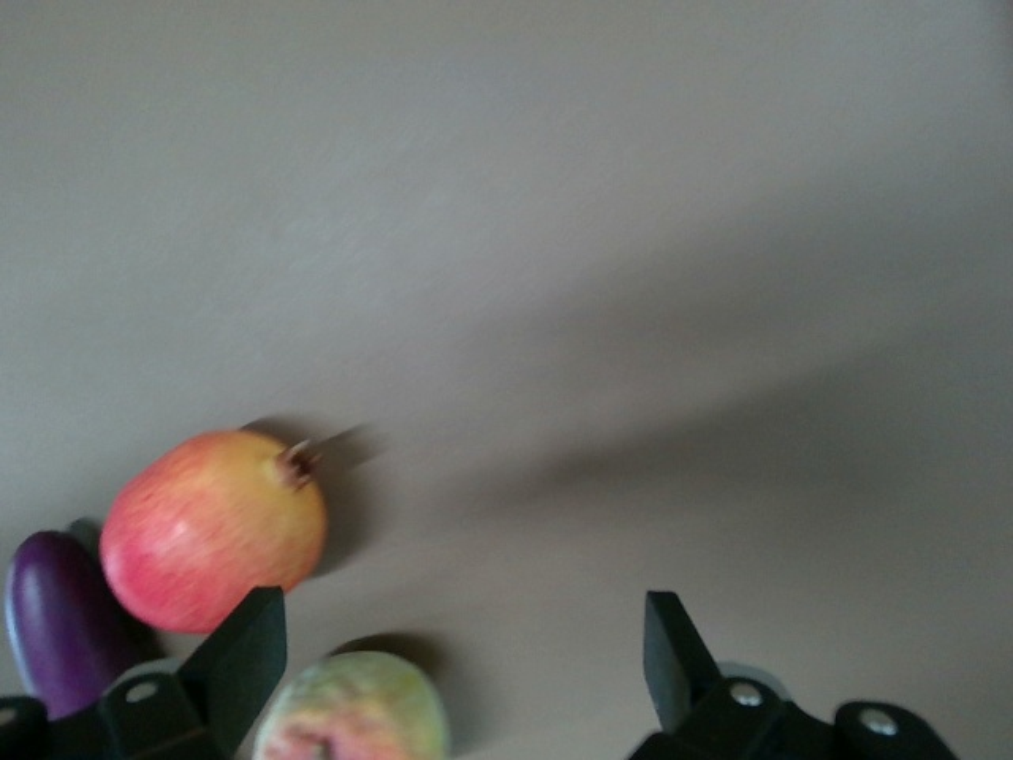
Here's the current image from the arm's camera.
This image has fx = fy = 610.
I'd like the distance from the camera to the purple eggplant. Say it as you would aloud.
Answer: Twenty-seven centimetres
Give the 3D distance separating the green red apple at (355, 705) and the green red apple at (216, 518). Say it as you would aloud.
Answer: Nine centimetres
